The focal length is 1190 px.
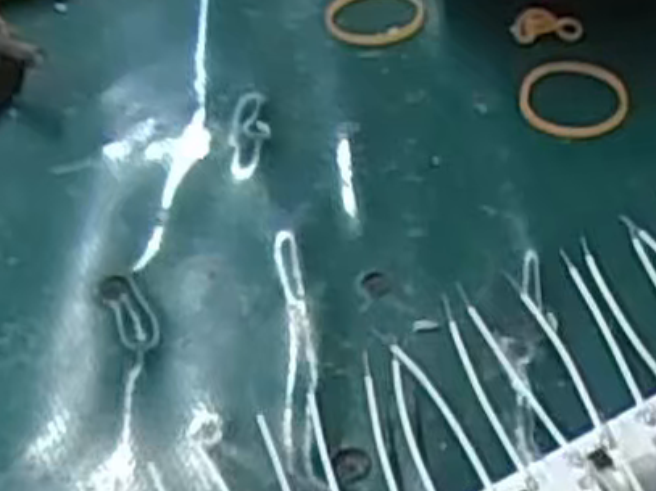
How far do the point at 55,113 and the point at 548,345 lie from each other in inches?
6.82

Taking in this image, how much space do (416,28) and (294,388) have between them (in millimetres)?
143

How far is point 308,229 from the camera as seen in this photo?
30.1 cm

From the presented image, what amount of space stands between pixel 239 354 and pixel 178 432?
0.025m

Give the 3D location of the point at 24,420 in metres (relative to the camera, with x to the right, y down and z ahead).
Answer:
(-0.066, 0.038, 0.269)

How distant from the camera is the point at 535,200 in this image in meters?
0.296

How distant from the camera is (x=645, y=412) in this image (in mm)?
239

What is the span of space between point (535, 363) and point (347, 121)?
0.336 ft

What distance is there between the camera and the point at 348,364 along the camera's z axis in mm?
267

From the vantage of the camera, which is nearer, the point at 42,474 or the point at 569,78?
the point at 42,474

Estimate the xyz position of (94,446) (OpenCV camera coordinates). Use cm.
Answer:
(-4.9, 4.3, 26.0)

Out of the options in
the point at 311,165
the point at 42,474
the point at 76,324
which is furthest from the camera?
the point at 311,165

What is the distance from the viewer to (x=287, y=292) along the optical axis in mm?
287

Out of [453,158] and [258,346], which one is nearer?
[258,346]

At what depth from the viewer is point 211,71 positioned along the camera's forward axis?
357 millimetres

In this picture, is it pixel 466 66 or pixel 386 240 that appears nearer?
pixel 386 240

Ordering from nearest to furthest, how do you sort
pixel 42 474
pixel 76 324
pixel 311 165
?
pixel 42 474 → pixel 76 324 → pixel 311 165

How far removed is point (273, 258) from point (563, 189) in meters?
0.075

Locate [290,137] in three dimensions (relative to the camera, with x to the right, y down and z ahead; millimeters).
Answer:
(-10, -30, 332)

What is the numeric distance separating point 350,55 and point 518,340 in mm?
124

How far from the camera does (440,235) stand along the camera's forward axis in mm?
294

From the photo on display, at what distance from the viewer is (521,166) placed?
308 mm

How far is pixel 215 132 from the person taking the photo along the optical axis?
33.4cm
